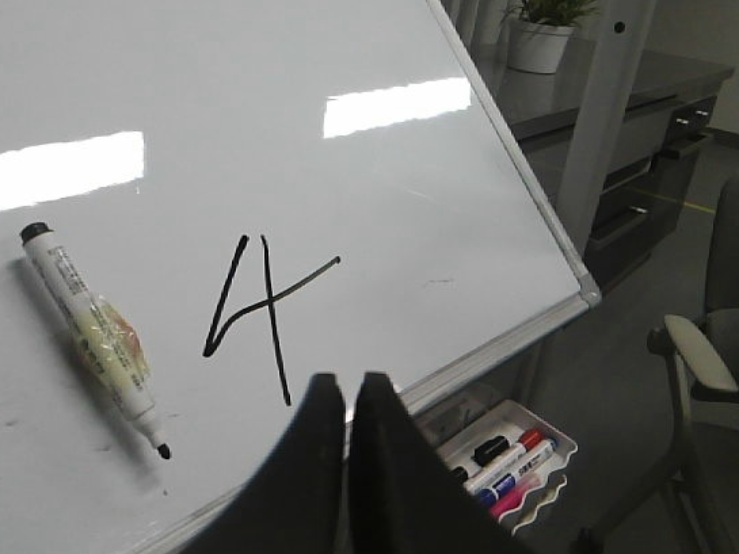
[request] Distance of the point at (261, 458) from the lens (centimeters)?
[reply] Roughly 37.9 cm.
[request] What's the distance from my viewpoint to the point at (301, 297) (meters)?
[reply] The depth is 0.434 m.
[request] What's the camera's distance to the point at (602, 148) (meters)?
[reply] Estimated at 0.616 m.
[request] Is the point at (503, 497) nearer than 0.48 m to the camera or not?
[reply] No
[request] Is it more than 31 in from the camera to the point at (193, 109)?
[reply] No
